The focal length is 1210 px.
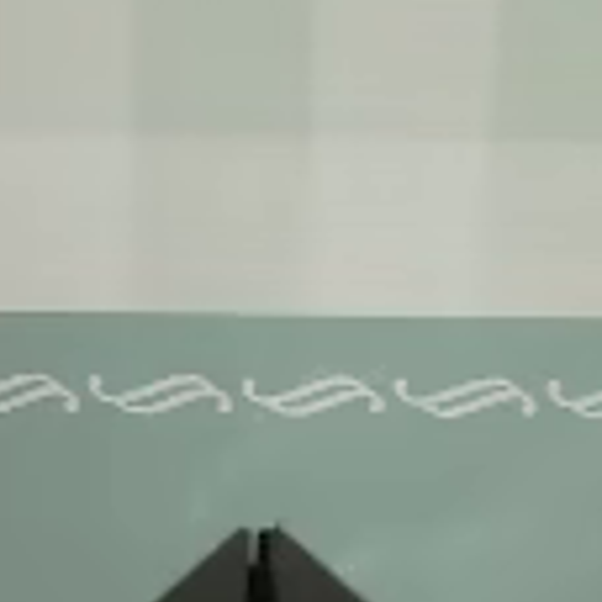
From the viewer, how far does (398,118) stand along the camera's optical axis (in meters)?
0.28

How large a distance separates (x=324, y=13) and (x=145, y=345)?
0.283ft

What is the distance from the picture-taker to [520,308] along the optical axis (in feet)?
0.95

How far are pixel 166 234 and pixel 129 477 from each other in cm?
5.9

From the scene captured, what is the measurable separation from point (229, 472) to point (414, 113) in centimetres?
9.5

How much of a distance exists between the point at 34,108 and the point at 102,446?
80 mm

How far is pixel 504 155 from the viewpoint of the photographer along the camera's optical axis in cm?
28.2

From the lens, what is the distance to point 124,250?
27.8 cm

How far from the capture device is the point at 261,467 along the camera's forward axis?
11.41 inches

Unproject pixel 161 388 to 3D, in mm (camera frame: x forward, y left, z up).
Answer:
(284, 33, -21)

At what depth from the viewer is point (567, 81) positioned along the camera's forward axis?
0.28 meters

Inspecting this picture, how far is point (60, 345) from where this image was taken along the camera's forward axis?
11.00 inches

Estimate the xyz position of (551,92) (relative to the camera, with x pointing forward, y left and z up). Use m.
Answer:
(0.280, -0.057, 0.048)

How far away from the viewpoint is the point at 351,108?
27.7 centimetres

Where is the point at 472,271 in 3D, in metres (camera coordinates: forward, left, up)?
(0.286, -0.040, 0.007)

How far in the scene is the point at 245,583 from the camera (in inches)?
6.63

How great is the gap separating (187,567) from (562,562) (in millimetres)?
92

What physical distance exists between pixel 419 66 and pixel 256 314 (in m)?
0.07
